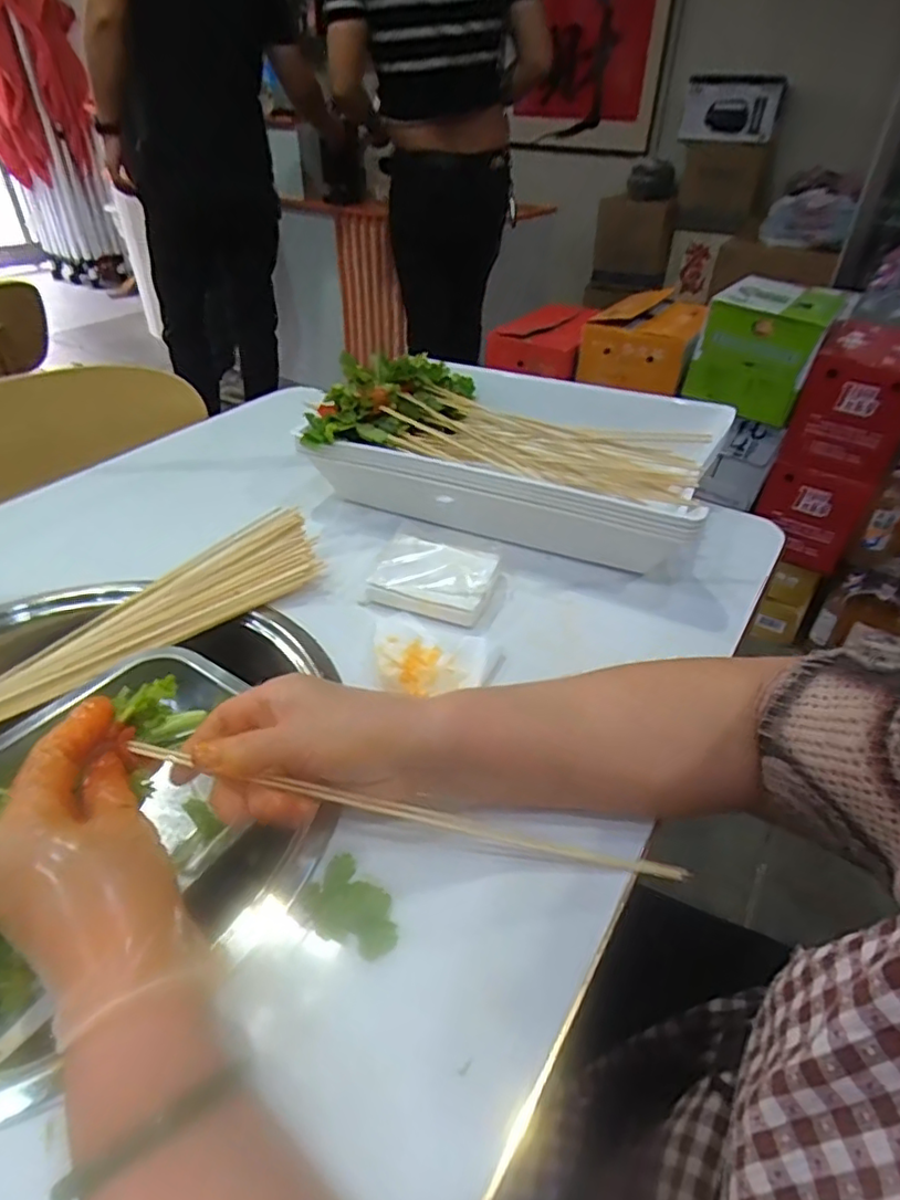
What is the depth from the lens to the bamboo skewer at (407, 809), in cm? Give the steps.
Opposite edges: (128, 747), (678, 881)
Physical size across the line of sight ≈ 31.8 cm
Size in the image = √((678 − 128)² + (881 − 747)²) = 566 px
Focal length ≈ 650 px
Distance = focal length × physical size ÷ size in the image = 650 × 31.8 ÷ 566 = 36.5 cm
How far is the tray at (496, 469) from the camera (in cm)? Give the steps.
Opposite edges: (305, 416), (705, 511)
Physical size across the line of sight ≈ 42.9 cm
Size in the image = √((705 − 305)² + (511 − 416)²) = 411 px
Distance = focal length × physical size ÷ size in the image = 650 × 42.9 ÷ 411 = 67.8 cm
